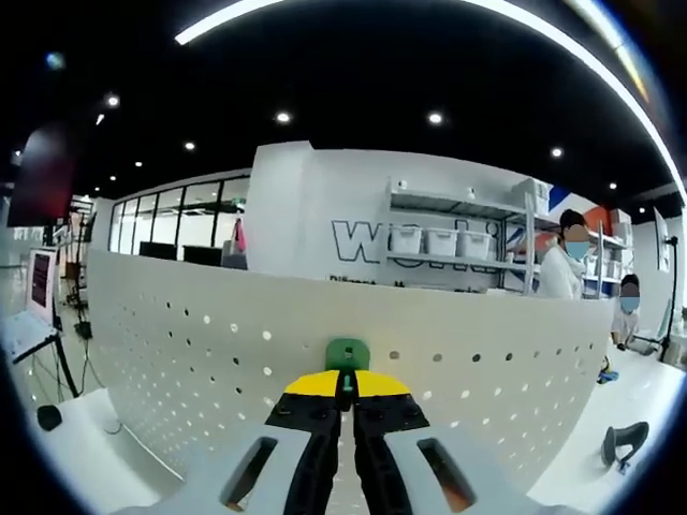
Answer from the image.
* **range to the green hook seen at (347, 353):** 0.12 m
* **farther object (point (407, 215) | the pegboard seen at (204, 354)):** Point (407, 215)
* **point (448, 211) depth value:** 2.27 m
